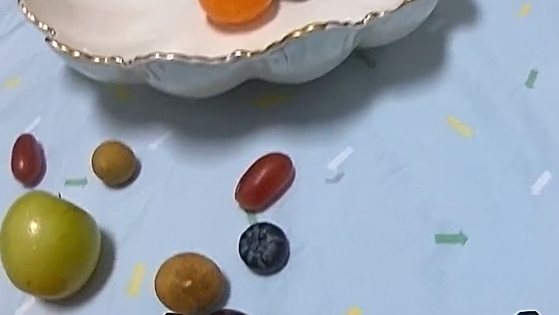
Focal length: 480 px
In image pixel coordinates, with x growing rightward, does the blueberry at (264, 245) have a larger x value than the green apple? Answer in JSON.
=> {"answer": "yes"}
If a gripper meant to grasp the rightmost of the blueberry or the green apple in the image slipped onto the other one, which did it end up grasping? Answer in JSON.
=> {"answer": "the green apple"}
